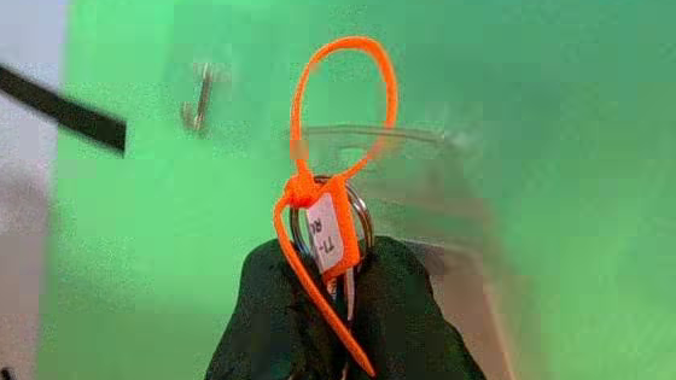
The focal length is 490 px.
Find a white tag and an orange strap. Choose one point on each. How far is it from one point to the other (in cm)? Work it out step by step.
White tag: at (320, 216), depth ≈ 8.0 cm
Orange strap: at (302, 190), depth ≈ 8.5 cm
Offset across the image ≈ 0.5 cm
Depth offset = 8.5 - 8.0 = 0.5 cm
Straight-line distance = √(offset across the image² + depth offset²) = √(0.5² + 0.5²) = 0.7 cm
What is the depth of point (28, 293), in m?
0.28
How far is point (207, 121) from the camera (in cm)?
18.9
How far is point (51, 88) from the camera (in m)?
0.24
